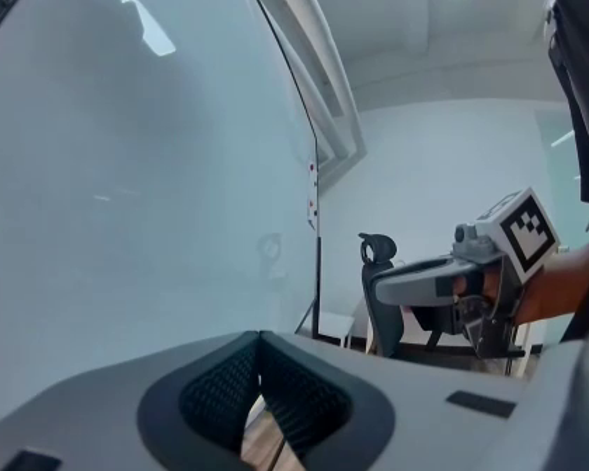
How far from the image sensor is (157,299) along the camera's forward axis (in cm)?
15.3

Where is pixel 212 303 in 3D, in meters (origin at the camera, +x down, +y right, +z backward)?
(0.083, -0.096, -0.234)

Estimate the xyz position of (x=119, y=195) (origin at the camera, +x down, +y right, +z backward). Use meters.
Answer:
(-0.028, -0.121, -0.116)

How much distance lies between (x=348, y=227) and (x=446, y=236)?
909 mm

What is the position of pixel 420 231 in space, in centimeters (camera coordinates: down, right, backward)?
(-2.8, 115.0, -186.7)

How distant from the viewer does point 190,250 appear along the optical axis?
194 millimetres

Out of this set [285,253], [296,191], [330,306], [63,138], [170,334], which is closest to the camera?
[63,138]

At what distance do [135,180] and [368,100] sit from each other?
8.822 feet

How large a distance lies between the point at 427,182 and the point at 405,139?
0.489 meters

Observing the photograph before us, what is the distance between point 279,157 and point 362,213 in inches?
68.04

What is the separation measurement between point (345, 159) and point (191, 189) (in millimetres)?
2224

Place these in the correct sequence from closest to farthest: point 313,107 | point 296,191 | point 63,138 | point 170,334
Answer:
point 63,138, point 170,334, point 296,191, point 313,107

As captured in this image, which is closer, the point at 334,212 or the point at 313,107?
the point at 313,107

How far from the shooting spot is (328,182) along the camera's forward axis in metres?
2.224

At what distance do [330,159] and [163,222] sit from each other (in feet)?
7.525

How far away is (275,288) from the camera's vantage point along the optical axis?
472 mm

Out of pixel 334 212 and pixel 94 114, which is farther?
pixel 334 212

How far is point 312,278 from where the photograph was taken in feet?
3.270

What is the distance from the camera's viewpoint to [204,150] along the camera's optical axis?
211 mm

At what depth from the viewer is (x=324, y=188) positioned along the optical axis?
2237 mm

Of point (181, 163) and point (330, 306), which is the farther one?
point (330, 306)

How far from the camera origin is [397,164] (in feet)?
6.524

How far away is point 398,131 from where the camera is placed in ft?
6.581
